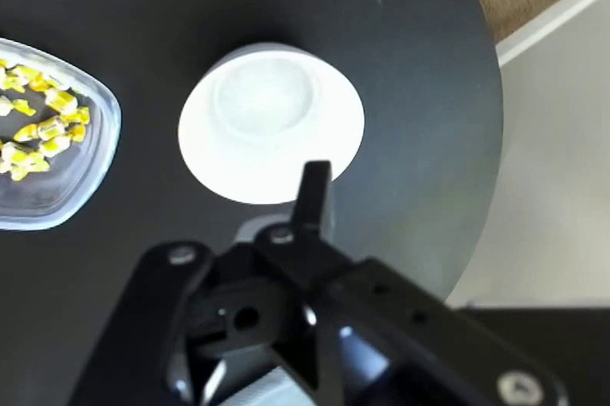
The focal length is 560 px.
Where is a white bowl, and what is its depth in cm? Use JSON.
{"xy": [273, 109], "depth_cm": 58.4}
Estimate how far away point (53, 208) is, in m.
0.550
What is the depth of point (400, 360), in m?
0.079
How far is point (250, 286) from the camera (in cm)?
11.2
